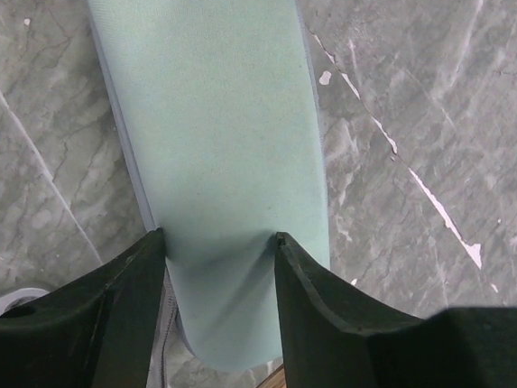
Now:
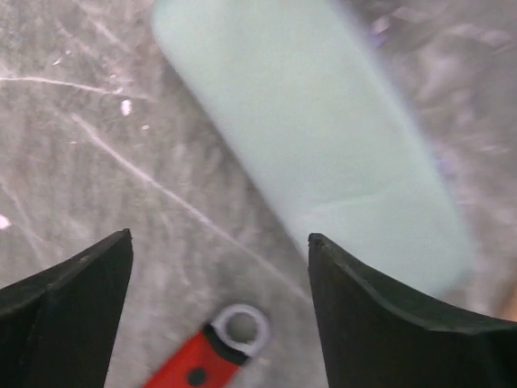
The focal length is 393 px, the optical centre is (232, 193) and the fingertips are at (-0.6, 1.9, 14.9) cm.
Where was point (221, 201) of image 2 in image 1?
[79, 162]
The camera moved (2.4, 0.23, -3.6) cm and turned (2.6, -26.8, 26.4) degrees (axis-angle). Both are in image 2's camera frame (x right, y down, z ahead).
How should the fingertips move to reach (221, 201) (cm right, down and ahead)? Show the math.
In image 1: (79, 162)
Lens distortion: small
With the camera's turn undone = (79, 162) rotated by (-2.6, 26.8, -26.4) degrees = (270, 207)
Shift in x = 270 - 221 = 49 px
Pixels from centre = 270 - 232 = 38 px
Depth = (focal length × move right - pixels from centre × move ahead) / shift = (393 × 2.4 - 38 × (-3.6)) / 49 = (943.2 - (-136.8)) / 49 = 1080 / 49 = 22.0 cm
Right of the camera = (x - centre x) × depth / focal length = (221 - 232) × 22.0 / 393 = -0.6 cm
Down from the camera = (y - centre y) × depth / focal length = (201 - 193) × 22.0 / 393 = 0.4 cm
Offset = (right, down, depth) - fingertips = (-0.6, 0.4, 22.0) - (-0.6, 1.9, 14.9) = (0.0, -1.5, 7.1) cm
Between the fingers? no
